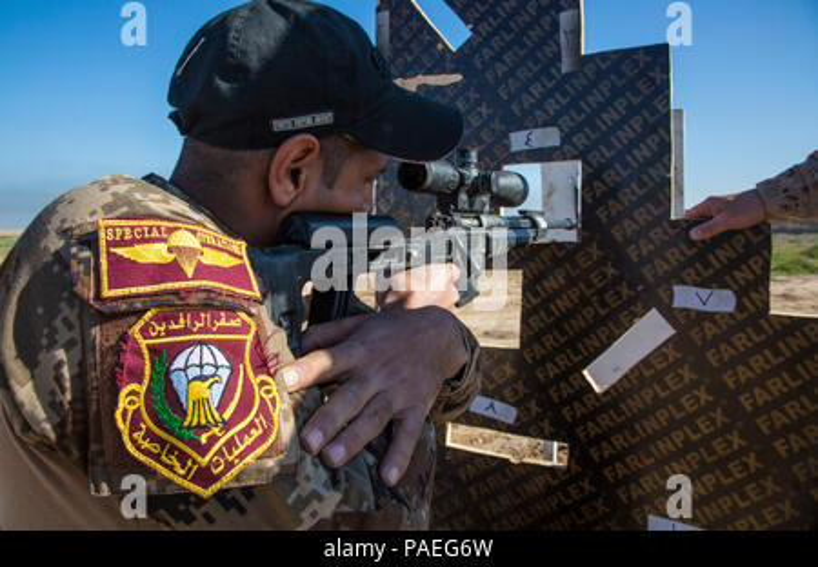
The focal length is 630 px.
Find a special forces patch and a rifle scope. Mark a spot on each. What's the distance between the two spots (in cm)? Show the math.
Special forces patch: pixel (197, 397), depth ≈ 34.8 cm
Rifle scope: pixel (464, 180), depth ≈ 87.7 cm
Gap across the image ≈ 28.4 cm
Depth gap = 87.7 - 34.8 = 52.9 cm
Distance = √(gap across the image² + depth gap²) = √(28.4² + 52.9²) = 60.0 cm
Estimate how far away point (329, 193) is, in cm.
53.0
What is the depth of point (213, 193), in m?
0.484
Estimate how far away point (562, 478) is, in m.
0.907
